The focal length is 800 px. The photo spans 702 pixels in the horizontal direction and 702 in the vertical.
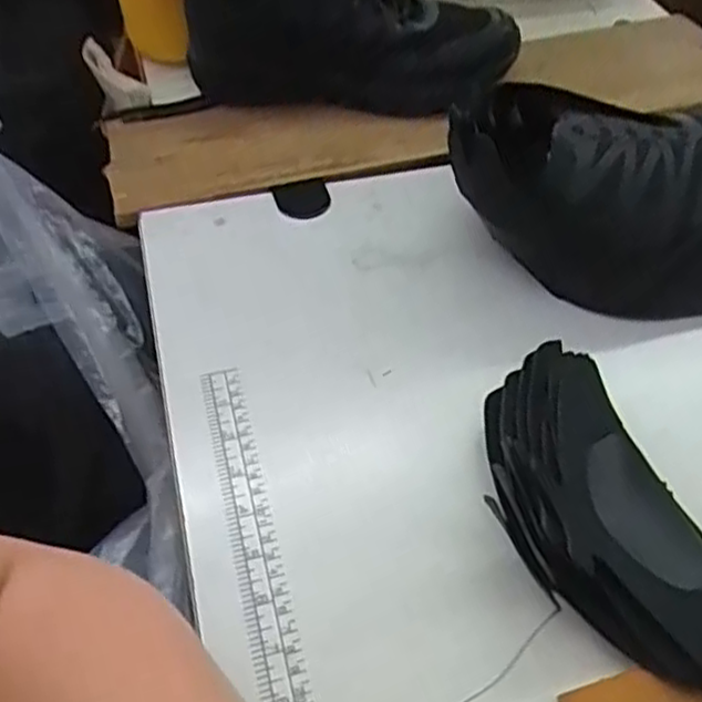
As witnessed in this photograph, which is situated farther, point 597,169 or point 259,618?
point 597,169

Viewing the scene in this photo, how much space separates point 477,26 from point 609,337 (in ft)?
0.940

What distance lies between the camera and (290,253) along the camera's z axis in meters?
0.574

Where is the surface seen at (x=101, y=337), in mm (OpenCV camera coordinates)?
(-175, -9, 569)

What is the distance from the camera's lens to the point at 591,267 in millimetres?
491

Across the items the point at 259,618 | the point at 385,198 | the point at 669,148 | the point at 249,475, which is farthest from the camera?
the point at 385,198

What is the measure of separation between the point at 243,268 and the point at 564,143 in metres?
0.243

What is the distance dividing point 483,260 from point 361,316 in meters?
0.093

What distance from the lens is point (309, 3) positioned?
0.616m

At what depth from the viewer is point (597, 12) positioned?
0.803 meters

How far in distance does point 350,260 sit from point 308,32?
0.207m

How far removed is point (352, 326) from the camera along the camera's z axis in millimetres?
565

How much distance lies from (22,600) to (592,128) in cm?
40.4

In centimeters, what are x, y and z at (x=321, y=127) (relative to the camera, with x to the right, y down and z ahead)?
(-2.3, -18.1, 65.4)

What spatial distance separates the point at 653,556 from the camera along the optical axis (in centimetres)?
36.4

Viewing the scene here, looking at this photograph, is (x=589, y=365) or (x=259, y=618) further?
(x=589, y=365)

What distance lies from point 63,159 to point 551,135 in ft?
1.614

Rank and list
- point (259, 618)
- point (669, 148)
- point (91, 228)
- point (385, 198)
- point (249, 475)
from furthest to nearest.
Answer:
point (91, 228) > point (385, 198) > point (669, 148) > point (249, 475) > point (259, 618)

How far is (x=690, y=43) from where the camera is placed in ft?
2.288

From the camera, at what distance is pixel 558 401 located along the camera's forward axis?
0.435 m

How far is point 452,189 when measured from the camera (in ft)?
1.817

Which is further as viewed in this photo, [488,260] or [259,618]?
[488,260]

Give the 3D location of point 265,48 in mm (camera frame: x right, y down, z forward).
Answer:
(-67, -237, 638)
